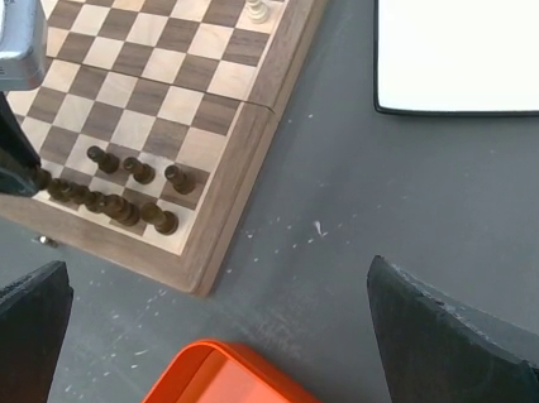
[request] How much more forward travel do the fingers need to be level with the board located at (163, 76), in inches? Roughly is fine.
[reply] 10in
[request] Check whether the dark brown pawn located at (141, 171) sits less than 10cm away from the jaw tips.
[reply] no
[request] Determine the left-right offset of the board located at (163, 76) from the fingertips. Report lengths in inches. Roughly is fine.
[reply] left: 2in
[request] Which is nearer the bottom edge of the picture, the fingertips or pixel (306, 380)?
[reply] pixel (306, 380)
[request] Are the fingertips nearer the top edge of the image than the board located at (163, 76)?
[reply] no
